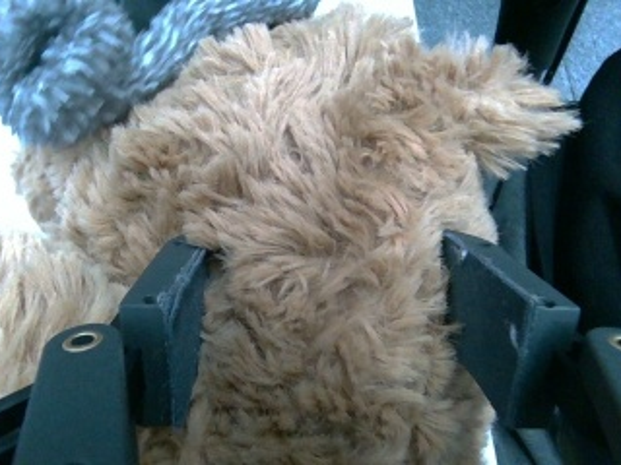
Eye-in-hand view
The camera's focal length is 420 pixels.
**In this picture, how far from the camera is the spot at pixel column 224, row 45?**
12.1cm.

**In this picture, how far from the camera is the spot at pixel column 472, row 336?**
8.9cm.

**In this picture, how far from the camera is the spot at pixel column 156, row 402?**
7.2cm.

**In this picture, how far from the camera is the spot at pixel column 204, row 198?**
9.8cm.

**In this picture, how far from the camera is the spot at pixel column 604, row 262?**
24.9cm.

